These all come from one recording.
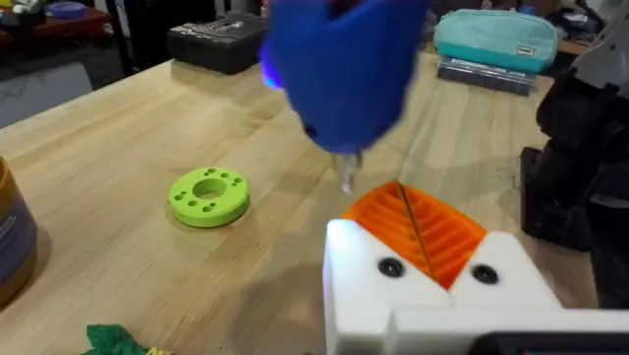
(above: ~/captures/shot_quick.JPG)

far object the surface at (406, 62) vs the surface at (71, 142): surface at (71, 142)
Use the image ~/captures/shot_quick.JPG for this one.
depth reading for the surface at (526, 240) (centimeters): 40.1
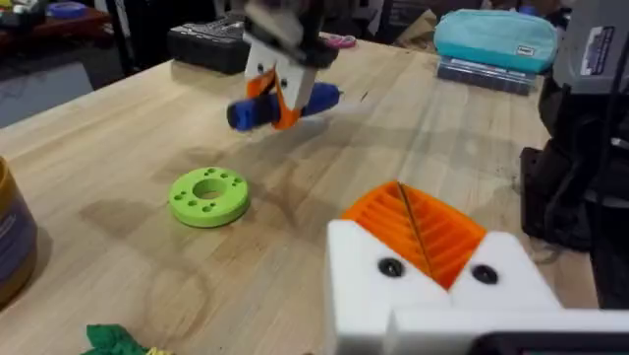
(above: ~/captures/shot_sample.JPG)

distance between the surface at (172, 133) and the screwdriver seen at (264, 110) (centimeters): 17.6
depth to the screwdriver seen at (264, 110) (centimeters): 44.0
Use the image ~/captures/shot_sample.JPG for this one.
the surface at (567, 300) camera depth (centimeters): 34.2
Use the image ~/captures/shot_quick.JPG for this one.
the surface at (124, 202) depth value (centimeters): 41.1
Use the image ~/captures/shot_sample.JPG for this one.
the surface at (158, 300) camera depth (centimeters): 31.5
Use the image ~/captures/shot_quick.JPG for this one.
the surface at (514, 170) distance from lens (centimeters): 50.9
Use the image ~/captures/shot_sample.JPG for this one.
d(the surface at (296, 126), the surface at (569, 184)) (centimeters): 36.7
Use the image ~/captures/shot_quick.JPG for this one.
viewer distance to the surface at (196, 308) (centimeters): 31.1
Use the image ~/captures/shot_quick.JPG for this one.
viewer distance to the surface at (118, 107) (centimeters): 58.7
